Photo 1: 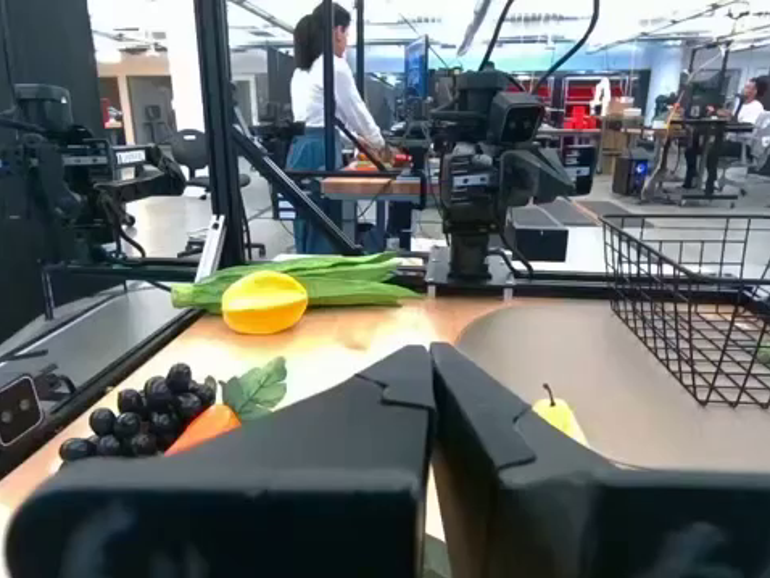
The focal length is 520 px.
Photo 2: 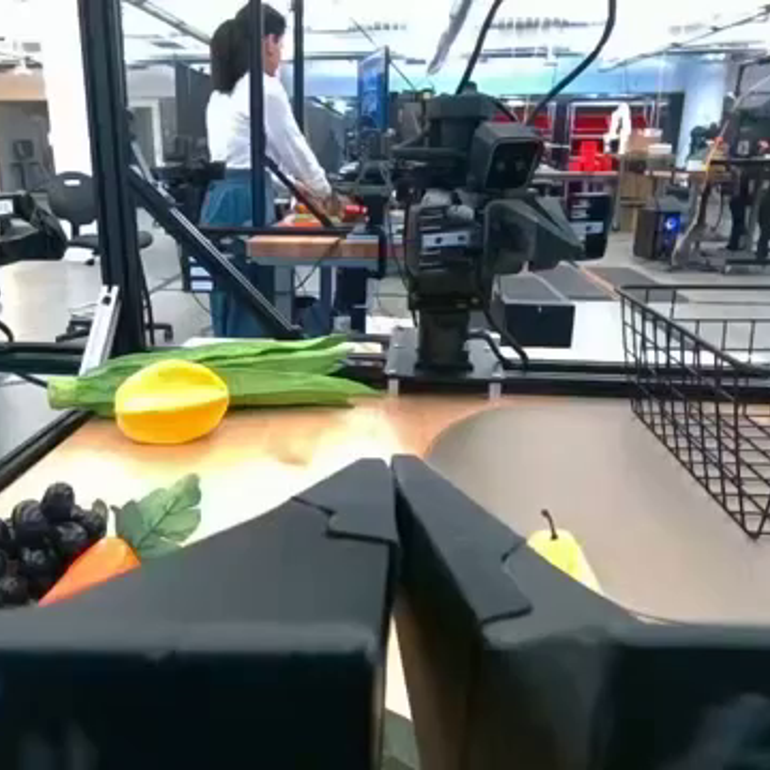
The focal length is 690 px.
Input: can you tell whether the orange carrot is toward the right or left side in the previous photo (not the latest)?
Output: left
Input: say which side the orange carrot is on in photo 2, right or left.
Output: left
